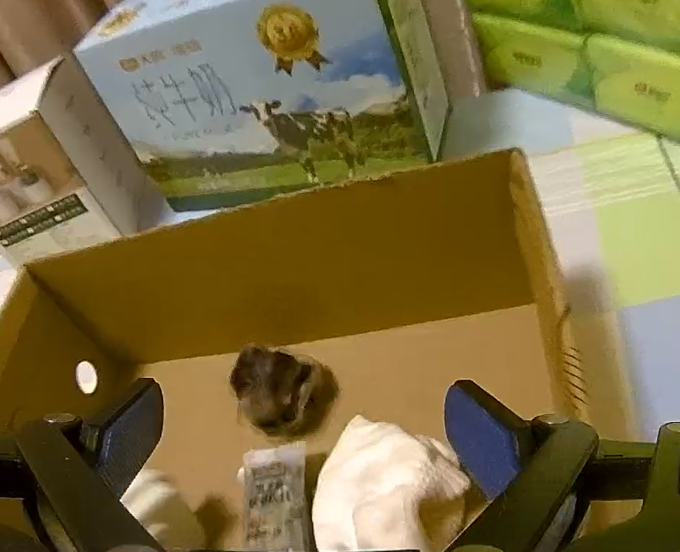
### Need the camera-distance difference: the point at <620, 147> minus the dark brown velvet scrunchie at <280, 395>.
Approx. 85 millimeters

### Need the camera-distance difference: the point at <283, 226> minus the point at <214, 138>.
Approx. -158 millimeters

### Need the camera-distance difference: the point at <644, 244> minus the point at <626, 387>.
Approx. 59 millimeters

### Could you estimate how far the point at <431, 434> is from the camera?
Approx. 339 millimeters

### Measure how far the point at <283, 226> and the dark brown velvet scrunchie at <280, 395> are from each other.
Approx. 104 millimeters

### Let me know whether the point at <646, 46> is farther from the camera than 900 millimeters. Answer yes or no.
No

